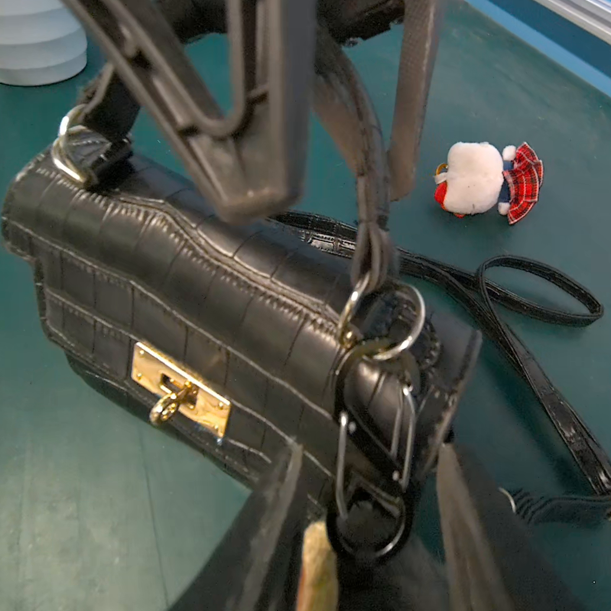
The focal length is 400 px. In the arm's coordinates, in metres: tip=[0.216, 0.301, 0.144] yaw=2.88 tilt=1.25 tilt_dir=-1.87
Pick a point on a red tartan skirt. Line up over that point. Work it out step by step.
Red tartan skirt: at (525, 184)
Where the gripper would land: (326, 577)
Offset right in the picture ≈ 0.148 m
Offset up in the picture ≈ 0.250 m
Picture right, in the arm's axes = (cos(yaw), sin(yaw)) = (cos(2.88), sin(2.88)) = (-0.966, 0.259)
Picture up, in the arm's axes = (-sin(yaw), cos(yaw)) = (-0.259, -0.966)
Move = offset right · picture right + offset up · picture up = 0.148 · (-0.966, 0.259) + 0.250 · (-0.259, -0.966) = (-0.208, -0.203) m
Target = tip + move = (0.216, 0.301) + (-0.208, -0.203) = (0.008, 0.098) m
Length of the move = √((-0.208)² + (-0.203)²) = 0.291 m
Lined up before moving (within 0.02 m)? 0.291 ≥ 0.02, so no
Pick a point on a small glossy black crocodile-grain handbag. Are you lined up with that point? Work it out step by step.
Small glossy black crocodile-grain handbag: at (189, 293)
Where the gripper would land: (326, 577)
Offset right in the picture ≈ -0.061 m
Offset up in the picture ≈ 0.059 m
Picture right, in the arm's axes = (cos(yaw), sin(yaw)) = (cos(2.88), sin(2.88)) = (-0.966, 0.259)
Picture up, in the arm's axes = (-sin(yaw), cos(yaw)) = (-0.259, -0.966)
Move = offset right · picture right + offset up · picture up = -0.061 · (-0.966, 0.259) + 0.059 · (-0.259, -0.966) = (0.044, -0.073) m
Target = tip + move = (0.216, 0.301) + (0.044, -0.073) = (0.260, 0.228) m
Length of the move = √(0.044² + (-0.073)²) = 0.085 m
Lined up (within 0.02 m)? 0.085 ≥ 0.02, so no
